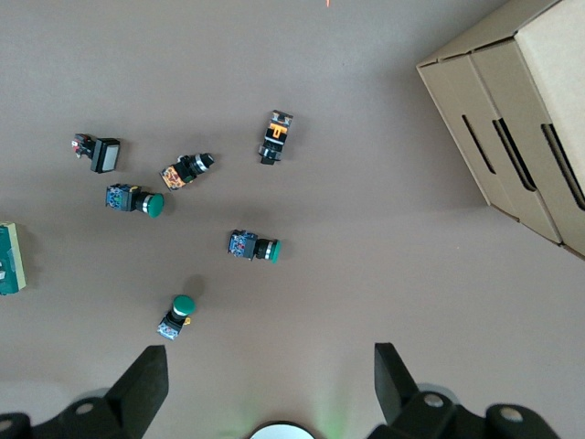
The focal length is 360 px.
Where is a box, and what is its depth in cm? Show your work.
Pixel: (13, 283)
Edge pixels: (12, 223), (12, 293)
Size in pixels = 293 − 223 = 70 px
True size ≈ 12.0 cm
Depth = focal length × true size ÷ size in pixels = 360 × 12.0 ÷ 70 = 61.7 cm
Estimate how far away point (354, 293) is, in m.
0.606
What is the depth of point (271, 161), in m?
0.517
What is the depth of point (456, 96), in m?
0.416
